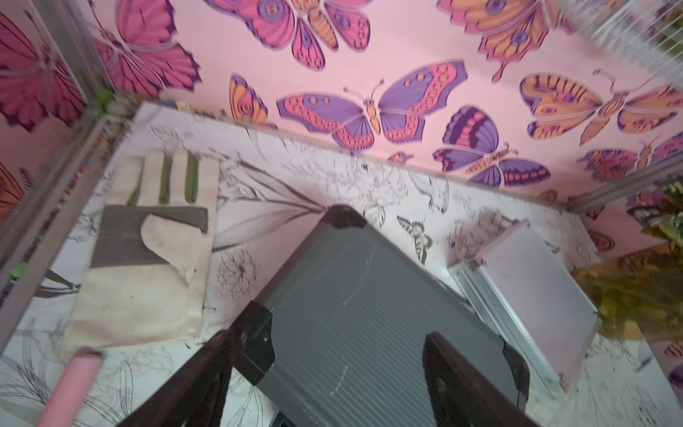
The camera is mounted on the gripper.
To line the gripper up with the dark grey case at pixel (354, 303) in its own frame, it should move 3 centimeters right and 12 centimeters down.
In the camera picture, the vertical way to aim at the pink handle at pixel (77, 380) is down.
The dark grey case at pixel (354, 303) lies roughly 18 centimeters from the fingertips.
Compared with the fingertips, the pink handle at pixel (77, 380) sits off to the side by 25 centimeters left.
